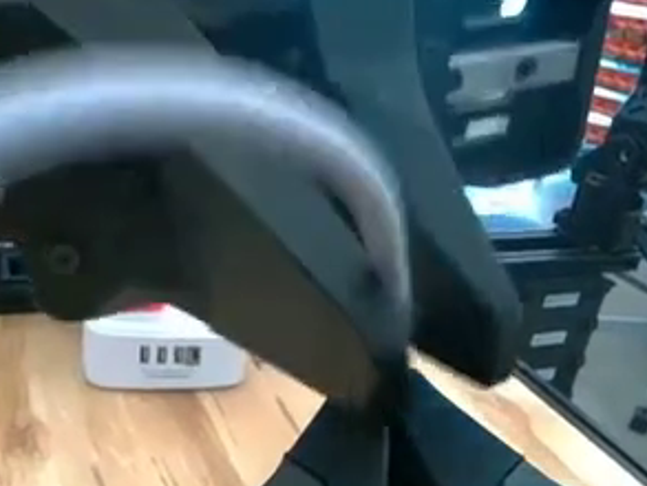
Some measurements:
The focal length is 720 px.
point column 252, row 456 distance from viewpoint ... 39cm.
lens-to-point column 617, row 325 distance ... 227cm.
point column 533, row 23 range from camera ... 17cm.
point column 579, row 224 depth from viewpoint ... 75cm.
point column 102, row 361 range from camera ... 42cm.
